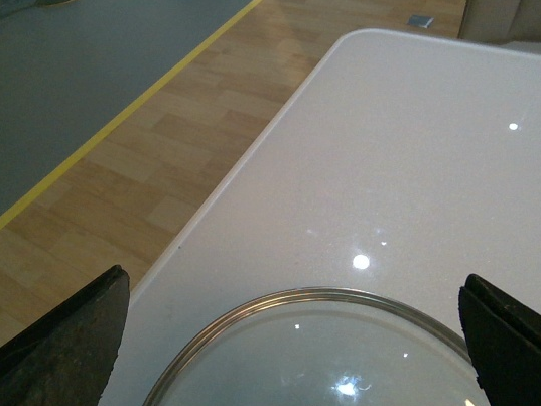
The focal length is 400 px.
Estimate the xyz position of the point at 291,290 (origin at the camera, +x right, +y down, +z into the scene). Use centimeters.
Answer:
(1.5, 6.3, 29.1)

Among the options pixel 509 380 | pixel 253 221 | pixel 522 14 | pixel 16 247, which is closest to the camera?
pixel 509 380

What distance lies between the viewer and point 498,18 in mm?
1000

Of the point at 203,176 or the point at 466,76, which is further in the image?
the point at 203,176

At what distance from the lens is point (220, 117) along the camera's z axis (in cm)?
167.7

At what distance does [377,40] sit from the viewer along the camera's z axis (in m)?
0.53

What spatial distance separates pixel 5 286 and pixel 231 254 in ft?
3.89

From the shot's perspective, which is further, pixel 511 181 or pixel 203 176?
pixel 203 176

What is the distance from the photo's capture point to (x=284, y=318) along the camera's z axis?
0.28 meters

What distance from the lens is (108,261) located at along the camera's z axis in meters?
1.23

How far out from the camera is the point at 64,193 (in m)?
1.44

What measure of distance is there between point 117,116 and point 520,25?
4.816 feet

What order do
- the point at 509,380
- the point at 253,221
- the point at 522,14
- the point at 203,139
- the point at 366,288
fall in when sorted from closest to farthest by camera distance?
the point at 509,380, the point at 366,288, the point at 253,221, the point at 522,14, the point at 203,139

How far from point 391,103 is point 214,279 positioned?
27.5 cm

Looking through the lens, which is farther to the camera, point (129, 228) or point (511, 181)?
point (129, 228)

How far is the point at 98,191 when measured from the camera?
56.62 inches

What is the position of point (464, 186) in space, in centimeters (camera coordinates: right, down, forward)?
(17.1, -1.4, 35.9)

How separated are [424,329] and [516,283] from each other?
0.08 m

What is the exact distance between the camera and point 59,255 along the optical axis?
1259mm

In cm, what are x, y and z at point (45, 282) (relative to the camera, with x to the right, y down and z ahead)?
(-68.3, 24.2, 119.3)

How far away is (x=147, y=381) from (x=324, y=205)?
0.647 ft

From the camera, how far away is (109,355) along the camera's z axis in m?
0.09

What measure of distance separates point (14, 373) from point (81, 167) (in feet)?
5.36
